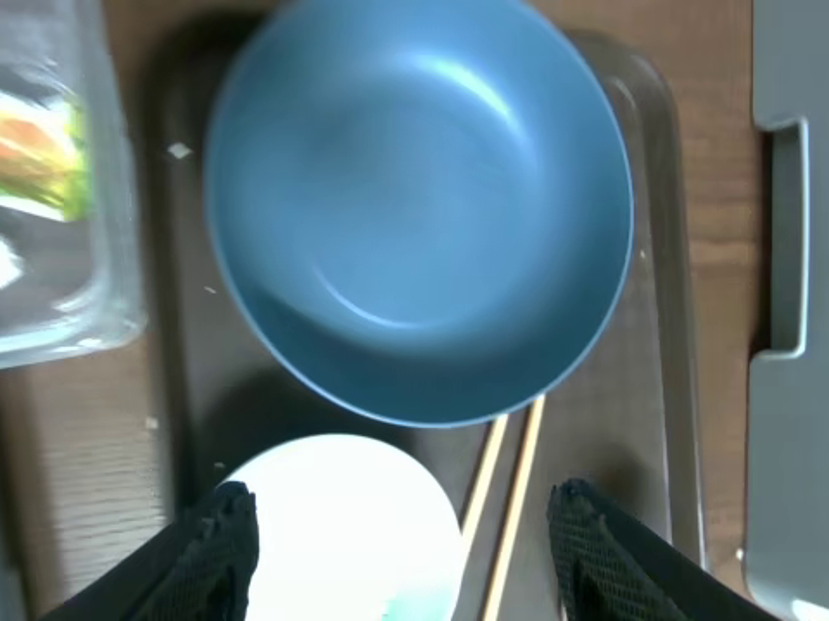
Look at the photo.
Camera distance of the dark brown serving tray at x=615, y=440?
~335 mm
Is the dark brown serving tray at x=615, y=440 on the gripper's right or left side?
Right
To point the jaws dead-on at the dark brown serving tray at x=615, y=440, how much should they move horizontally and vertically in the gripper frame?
Right: 129 mm and down: 145 mm
